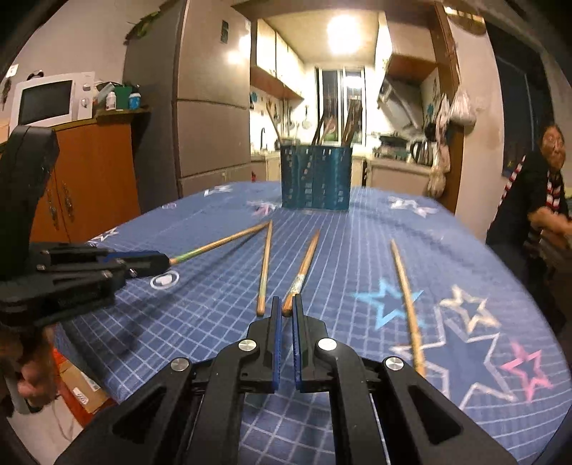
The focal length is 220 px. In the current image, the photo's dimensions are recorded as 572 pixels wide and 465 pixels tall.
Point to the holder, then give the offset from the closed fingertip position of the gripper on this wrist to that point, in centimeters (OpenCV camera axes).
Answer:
(315, 177), offset (5.8, -16.7, 29.2)

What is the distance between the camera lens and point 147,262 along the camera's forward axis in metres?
0.151

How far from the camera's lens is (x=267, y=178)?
1.738 m

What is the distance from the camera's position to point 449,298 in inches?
6.91

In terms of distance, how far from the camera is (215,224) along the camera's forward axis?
39.1 cm

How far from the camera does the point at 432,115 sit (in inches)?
51.51

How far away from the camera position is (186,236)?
0.339 m

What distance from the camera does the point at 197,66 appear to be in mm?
691

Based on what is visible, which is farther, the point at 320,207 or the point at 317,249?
the point at 320,207

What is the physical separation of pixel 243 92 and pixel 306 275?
1.249 m

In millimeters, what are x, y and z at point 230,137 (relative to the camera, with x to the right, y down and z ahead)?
(-292, -560, 1048)

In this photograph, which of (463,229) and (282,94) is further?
(282,94)

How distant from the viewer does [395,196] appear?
0.598 metres

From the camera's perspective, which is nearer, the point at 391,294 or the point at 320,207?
the point at 391,294

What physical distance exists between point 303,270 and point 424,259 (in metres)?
0.169

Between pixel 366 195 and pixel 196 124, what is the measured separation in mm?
775

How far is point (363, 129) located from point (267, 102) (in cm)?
153.6

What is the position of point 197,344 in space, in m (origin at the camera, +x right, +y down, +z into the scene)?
(-0.066, 0.076, 0.144)
